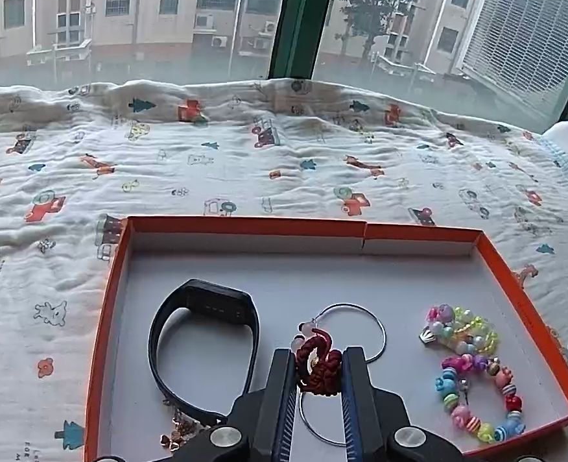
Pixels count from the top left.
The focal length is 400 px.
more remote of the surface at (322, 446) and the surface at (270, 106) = The surface at (270, 106).
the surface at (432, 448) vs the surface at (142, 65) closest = The surface at (432, 448).
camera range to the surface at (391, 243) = 322 millimeters.
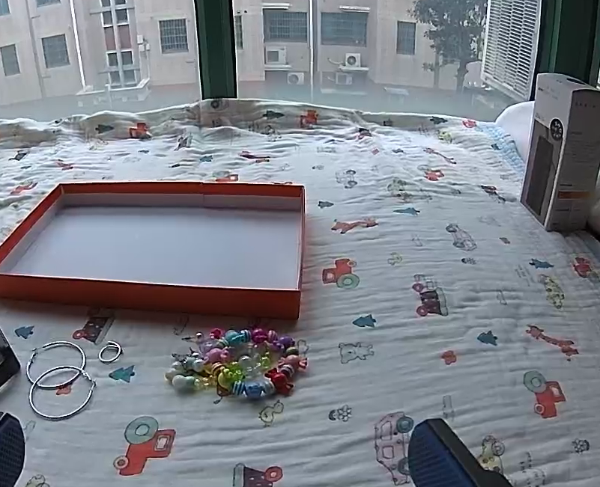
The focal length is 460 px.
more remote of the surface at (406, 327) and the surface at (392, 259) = The surface at (392, 259).
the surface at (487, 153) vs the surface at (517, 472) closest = The surface at (517, 472).
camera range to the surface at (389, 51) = 736 millimeters.
